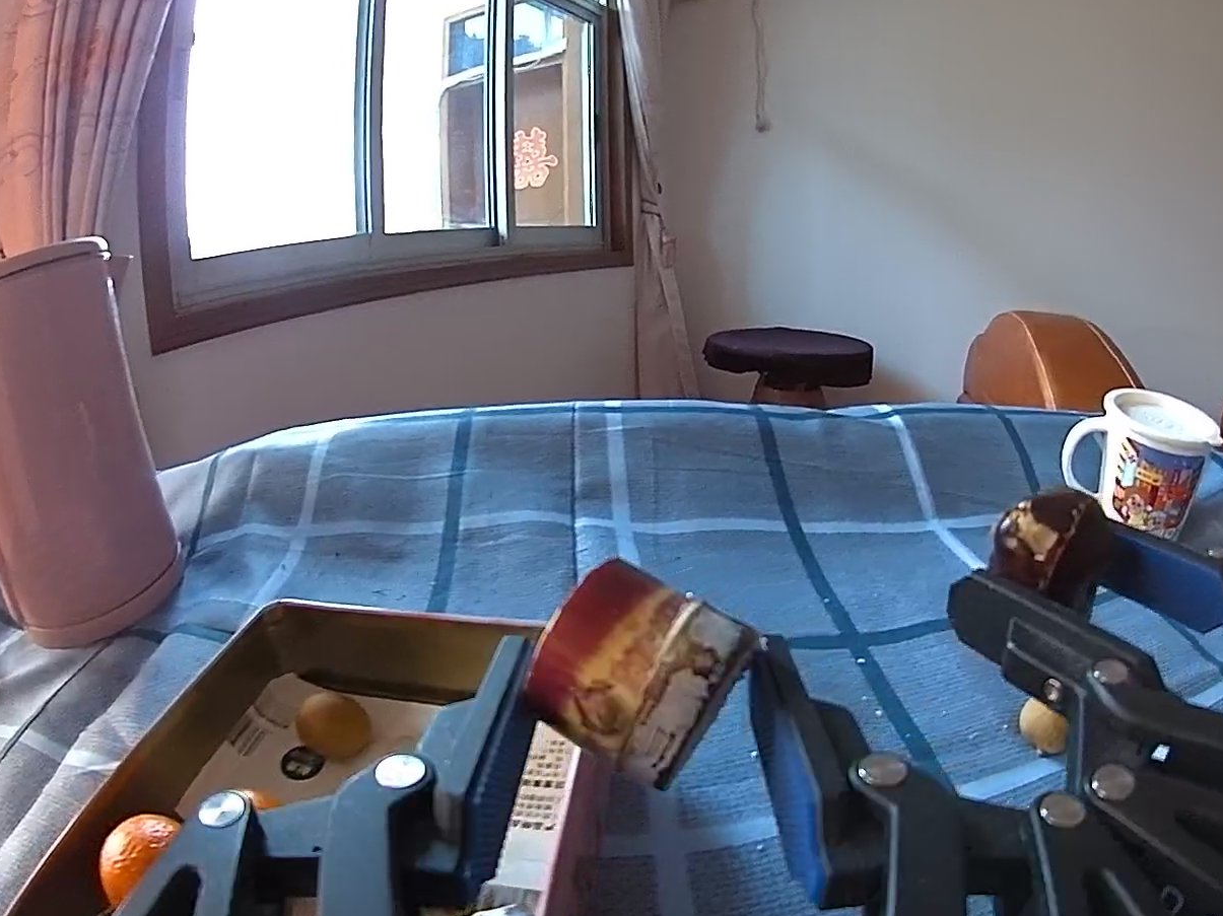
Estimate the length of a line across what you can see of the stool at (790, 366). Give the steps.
Real span ≈ 58.4 cm
Endpoints: (704, 359), (872, 374)
Apparent span = √((872 − 704)² + (374 − 359)²) = 169 px
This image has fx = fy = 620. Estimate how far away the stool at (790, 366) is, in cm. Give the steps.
Depth = focal length × real span ÷ apparent span = 620 × 58.4 ÷ 169 = 214.2 cm
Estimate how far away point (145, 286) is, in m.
0.768
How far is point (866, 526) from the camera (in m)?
0.377
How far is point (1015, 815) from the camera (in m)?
0.068
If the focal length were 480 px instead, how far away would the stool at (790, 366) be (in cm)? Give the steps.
Depth = focal length × real span ÷ apparent span = 480 × 58.4 ÷ 169 = 165.9 cm
